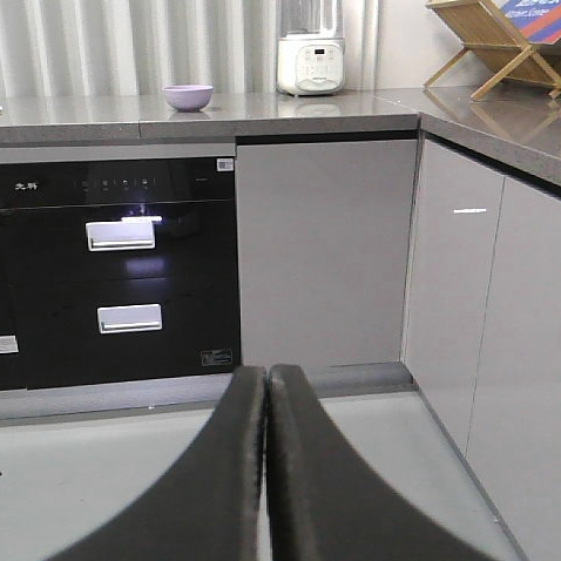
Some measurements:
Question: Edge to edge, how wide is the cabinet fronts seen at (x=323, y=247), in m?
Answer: About 0.459 metres.

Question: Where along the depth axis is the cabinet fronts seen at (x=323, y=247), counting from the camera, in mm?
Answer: Looks like 1545 millimetres.

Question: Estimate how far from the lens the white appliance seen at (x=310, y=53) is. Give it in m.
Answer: Depth: 1.748 metres.

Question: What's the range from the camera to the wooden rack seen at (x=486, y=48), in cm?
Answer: About 176.4 centimetres from the camera.

